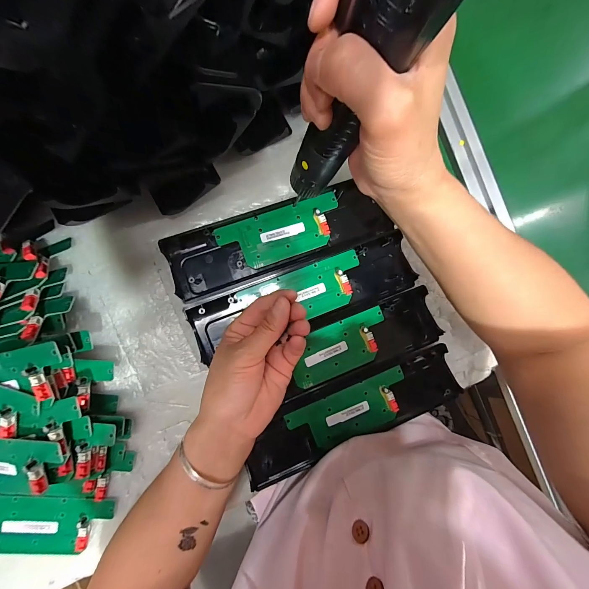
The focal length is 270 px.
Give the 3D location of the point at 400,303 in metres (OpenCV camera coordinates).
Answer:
(0.126, 0.010, 0.323)

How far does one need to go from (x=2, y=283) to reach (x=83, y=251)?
6.8 cm

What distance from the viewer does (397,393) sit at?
305mm

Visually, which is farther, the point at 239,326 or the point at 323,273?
the point at 323,273

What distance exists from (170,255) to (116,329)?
0.10 m

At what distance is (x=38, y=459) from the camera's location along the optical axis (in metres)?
0.23

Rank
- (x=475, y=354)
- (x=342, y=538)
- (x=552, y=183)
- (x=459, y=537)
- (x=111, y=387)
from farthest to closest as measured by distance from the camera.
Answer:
(x=552, y=183) → (x=475, y=354) → (x=111, y=387) → (x=342, y=538) → (x=459, y=537)

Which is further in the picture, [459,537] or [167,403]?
[167,403]

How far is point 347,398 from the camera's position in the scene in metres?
0.30

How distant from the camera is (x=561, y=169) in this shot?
0.39 metres

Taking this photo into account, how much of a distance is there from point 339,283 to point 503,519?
213 millimetres

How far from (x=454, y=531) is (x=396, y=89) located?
0.726 feet

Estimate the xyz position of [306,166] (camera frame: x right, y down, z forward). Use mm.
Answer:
(9, -97, 207)

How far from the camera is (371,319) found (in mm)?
305

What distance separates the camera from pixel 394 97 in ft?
0.38

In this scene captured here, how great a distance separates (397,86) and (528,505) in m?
0.25

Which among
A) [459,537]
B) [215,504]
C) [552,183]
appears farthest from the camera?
[552,183]

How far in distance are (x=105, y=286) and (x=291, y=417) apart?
0.24 meters

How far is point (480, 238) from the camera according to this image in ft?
0.62

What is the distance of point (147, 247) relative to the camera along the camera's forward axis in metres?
0.29

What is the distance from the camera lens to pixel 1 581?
0.860 ft

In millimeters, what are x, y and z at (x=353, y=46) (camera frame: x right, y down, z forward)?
(24, -101, 111)
